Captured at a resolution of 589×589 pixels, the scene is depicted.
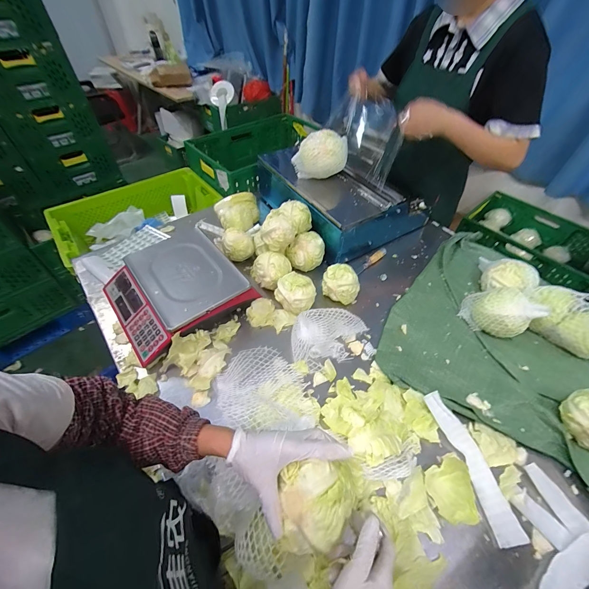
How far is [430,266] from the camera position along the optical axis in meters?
0.877

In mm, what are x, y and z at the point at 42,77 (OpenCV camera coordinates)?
(-893, -769, 994)

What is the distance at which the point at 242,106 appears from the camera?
189.5 centimetres

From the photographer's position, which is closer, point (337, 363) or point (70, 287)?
point (337, 363)

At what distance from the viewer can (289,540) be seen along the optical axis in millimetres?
343

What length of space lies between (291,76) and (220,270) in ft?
6.094

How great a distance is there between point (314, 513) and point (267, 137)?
56.83 inches

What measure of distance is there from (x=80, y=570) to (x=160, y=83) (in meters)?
2.120

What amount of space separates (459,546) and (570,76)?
1.617m

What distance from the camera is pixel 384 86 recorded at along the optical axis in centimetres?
102.3

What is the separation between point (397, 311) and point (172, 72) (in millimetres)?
1894

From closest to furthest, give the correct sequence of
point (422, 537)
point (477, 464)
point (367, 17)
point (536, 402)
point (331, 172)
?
point (422, 537)
point (477, 464)
point (536, 402)
point (331, 172)
point (367, 17)

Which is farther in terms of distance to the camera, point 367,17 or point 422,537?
point 367,17

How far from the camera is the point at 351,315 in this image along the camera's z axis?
71.2 cm

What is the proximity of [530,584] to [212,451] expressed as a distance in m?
0.547

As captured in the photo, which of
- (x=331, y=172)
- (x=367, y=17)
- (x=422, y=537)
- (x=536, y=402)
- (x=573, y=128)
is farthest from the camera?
(x=367, y=17)

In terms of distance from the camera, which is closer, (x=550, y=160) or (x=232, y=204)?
(x=232, y=204)

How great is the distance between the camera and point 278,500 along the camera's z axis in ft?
1.156

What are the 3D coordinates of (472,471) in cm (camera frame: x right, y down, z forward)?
(33.3, 33.1, 52.6)

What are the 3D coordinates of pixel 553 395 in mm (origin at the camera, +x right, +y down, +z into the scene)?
(577, 225, 627)

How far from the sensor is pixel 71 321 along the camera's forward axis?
1.447 m

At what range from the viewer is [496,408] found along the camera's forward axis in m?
0.596

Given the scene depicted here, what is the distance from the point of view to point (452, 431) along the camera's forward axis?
563 millimetres
